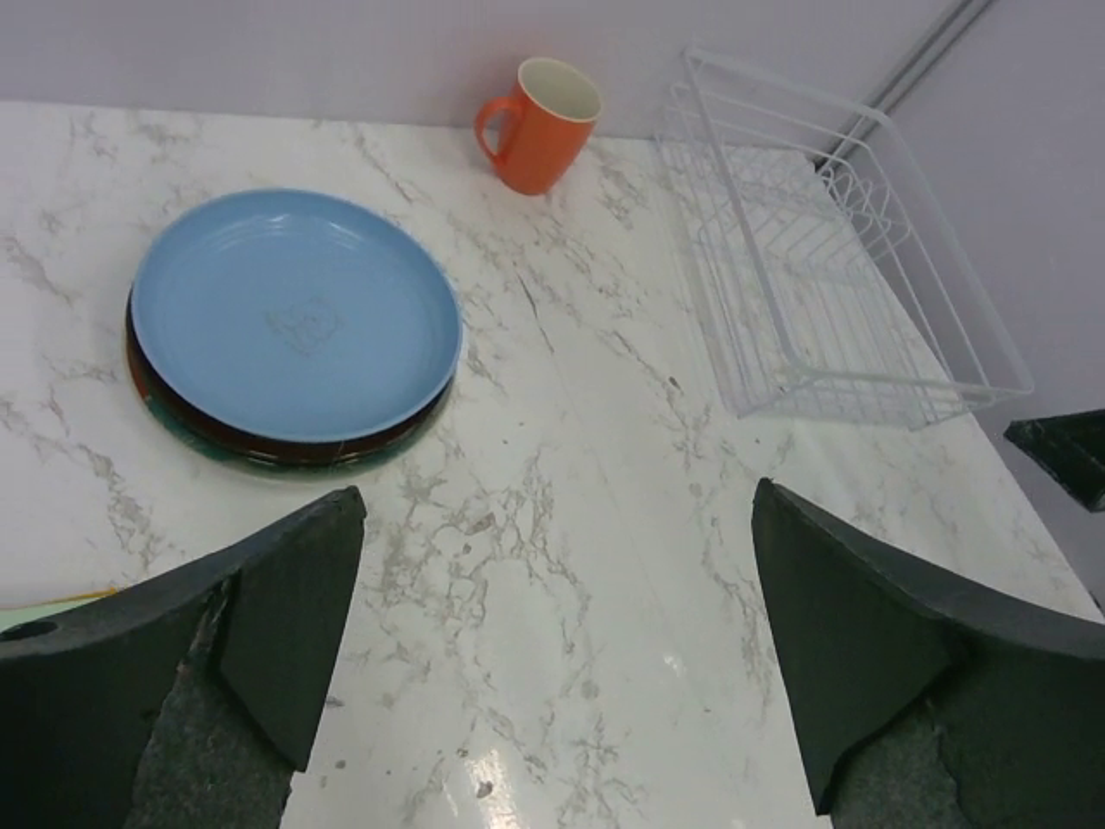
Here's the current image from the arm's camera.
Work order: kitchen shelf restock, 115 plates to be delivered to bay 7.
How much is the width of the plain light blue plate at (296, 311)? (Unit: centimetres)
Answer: About 20 cm.
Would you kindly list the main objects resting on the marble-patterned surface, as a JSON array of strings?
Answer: ["light blue plate on top of a stack", "orange mug", "white wire dish rack"]
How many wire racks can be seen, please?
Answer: One
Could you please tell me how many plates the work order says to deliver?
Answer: 115 plates
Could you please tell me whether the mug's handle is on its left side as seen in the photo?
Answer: Yes, it is.
